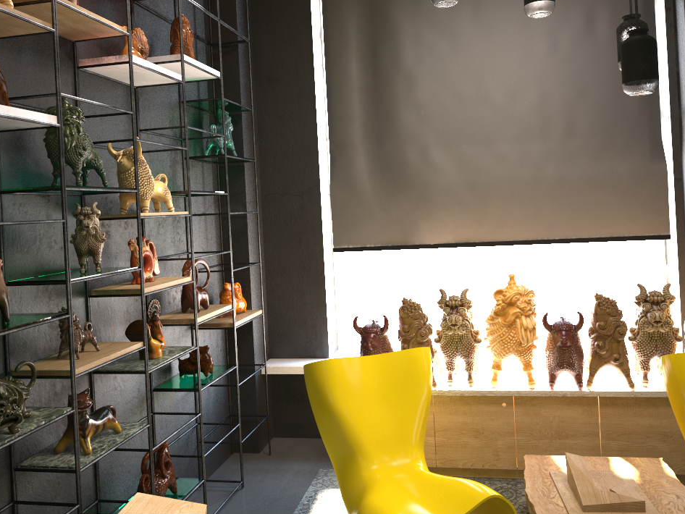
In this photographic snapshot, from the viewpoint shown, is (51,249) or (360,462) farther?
(360,462)

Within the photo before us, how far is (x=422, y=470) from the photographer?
2990 mm

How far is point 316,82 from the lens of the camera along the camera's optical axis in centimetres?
444

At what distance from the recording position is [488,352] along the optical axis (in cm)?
446

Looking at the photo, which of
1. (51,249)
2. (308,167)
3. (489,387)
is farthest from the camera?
(308,167)

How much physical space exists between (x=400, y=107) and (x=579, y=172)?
1243 mm

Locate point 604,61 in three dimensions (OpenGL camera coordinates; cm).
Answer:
(167, 124, -399)

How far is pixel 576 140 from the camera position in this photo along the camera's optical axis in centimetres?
407

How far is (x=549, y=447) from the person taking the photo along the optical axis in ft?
12.0

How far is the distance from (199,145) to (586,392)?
8.83 ft

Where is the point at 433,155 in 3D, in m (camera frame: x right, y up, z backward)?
(0.61, 0.68, -4.25)

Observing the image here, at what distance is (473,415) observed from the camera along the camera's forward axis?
374cm

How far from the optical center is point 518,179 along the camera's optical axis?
4.15m

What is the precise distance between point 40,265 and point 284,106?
233 cm

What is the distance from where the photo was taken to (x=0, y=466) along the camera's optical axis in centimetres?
235

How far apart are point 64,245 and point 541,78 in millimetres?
3109

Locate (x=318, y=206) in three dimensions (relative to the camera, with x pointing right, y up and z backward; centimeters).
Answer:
(-17, 35, -446)

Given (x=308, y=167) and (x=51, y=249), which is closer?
(x=51, y=249)

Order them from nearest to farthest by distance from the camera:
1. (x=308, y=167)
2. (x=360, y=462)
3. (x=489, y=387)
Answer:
1. (x=360, y=462)
2. (x=489, y=387)
3. (x=308, y=167)

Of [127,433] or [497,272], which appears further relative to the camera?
[497,272]

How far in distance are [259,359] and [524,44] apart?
2.74 metres

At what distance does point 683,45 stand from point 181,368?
137 inches

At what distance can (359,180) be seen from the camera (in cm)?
438
